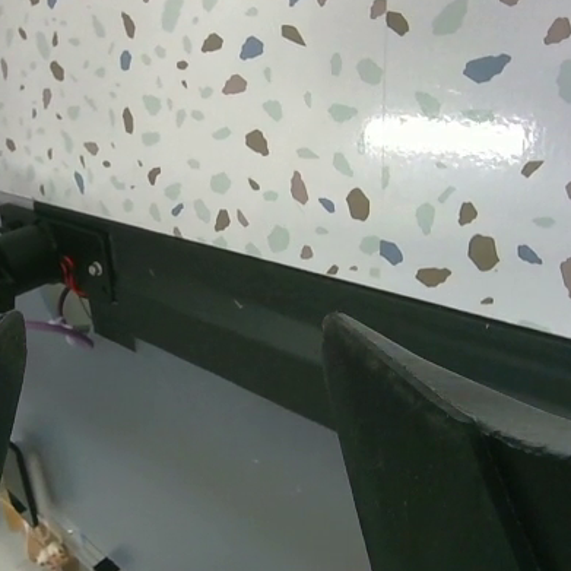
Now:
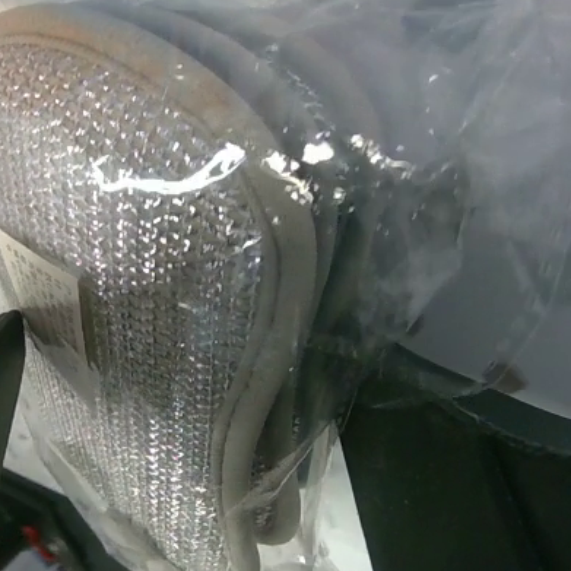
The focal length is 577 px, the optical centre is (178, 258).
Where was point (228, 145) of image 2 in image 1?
out of view
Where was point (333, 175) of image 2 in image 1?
out of view
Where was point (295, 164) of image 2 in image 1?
out of view
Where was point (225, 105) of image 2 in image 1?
out of view
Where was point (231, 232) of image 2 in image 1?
out of view
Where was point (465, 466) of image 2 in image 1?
on the gripper
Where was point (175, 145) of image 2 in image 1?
out of view
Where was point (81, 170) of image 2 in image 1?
out of view
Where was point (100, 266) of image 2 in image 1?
out of view
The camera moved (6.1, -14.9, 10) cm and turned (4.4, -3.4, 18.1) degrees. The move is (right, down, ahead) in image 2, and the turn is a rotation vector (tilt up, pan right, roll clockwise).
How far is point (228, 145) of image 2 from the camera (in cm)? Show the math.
Match in image 1: out of view, so can't triangulate
Depth ≈ 8.6 cm
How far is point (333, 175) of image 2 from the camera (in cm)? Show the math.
Match in image 1: out of view, so can't triangulate
Depth ≈ 8.5 cm
